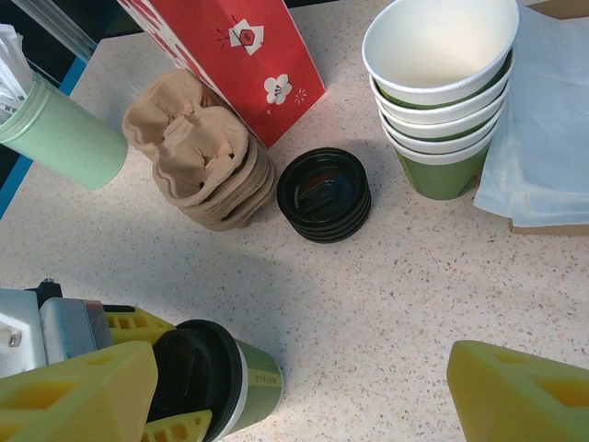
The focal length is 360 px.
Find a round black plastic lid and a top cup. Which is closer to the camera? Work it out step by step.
Round black plastic lid: pixel (322, 186), depth ≈ 37.0 cm
Top cup: pixel (433, 52), depth ≈ 25.3 cm
Depths: 25.3 < 37.0
Answer: top cup
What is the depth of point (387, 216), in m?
0.373
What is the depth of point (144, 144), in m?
0.406
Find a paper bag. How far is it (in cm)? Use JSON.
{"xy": [244, 48], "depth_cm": 36.6}
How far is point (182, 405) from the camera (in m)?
0.241
